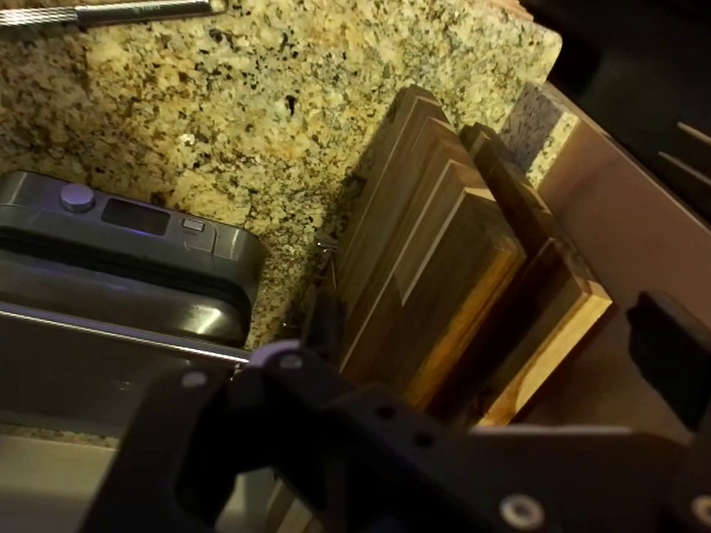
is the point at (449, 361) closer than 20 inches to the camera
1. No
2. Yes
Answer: 2.
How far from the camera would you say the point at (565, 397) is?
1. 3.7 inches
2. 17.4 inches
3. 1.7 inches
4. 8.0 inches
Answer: 2.
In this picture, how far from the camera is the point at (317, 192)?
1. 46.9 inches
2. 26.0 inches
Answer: 2.
